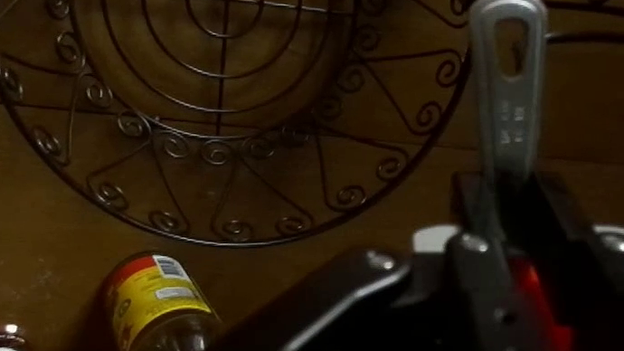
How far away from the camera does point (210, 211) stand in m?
0.519

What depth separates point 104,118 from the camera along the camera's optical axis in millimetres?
476

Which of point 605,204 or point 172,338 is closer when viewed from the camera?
point 172,338

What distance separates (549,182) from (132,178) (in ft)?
1.259

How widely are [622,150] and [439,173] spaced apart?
0.826 ft

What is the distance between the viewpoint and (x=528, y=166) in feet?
0.516

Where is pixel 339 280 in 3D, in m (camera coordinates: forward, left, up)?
(0.115, -0.005, -0.018)

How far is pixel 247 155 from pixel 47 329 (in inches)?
7.49

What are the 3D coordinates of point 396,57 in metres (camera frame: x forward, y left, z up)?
(0.513, -0.067, 0.093)

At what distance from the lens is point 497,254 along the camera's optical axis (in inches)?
4.86

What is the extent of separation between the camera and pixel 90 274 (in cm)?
51.2

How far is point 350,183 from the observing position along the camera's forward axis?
513 millimetres

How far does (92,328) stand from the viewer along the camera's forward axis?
1.718 feet

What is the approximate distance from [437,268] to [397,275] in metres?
0.014

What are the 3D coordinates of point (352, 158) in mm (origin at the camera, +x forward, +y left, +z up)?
(536, -33, 14)

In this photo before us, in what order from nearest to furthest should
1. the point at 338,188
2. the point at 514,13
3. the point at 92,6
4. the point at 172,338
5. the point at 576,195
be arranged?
1. the point at 514,13
2. the point at 172,338
3. the point at 92,6
4. the point at 338,188
5. the point at 576,195

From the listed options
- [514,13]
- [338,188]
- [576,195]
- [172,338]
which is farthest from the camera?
[576,195]

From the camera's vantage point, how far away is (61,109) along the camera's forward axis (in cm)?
46.5

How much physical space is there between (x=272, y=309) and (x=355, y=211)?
35.5 centimetres

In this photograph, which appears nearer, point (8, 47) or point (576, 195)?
point (8, 47)

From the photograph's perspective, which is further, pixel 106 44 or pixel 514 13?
pixel 106 44

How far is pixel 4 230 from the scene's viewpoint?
0.480 metres

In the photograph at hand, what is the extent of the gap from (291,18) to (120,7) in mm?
123
